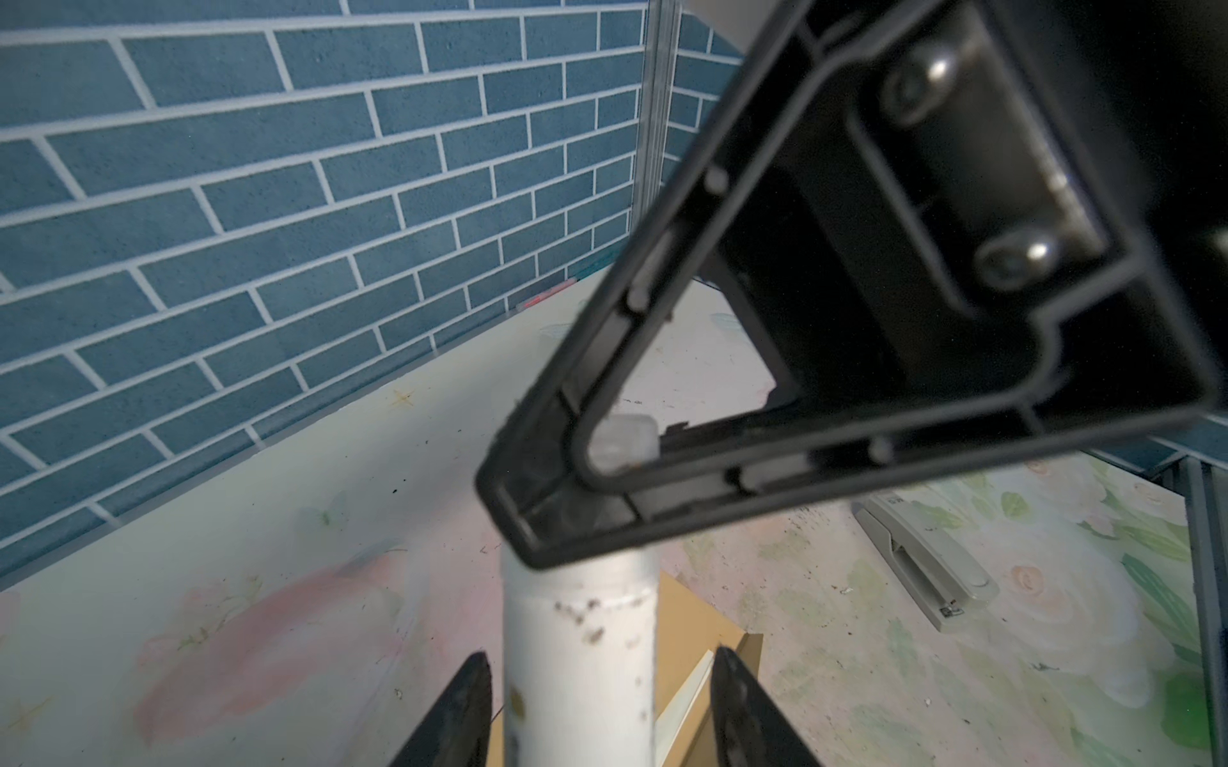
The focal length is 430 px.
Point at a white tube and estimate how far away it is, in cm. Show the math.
Pixel: (577, 638)
Edges: (503, 655), (656, 655)
Span in the image = 656 - 503 = 153 px
Real span ≈ 2.6 cm
Depth = focal length * real span / span in the image = 430 * 2.6 / 153 = 7.3 cm
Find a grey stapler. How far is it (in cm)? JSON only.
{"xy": [931, 564], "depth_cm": 33.2}
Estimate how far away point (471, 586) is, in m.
0.35
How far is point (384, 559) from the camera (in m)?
0.36
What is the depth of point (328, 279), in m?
0.44
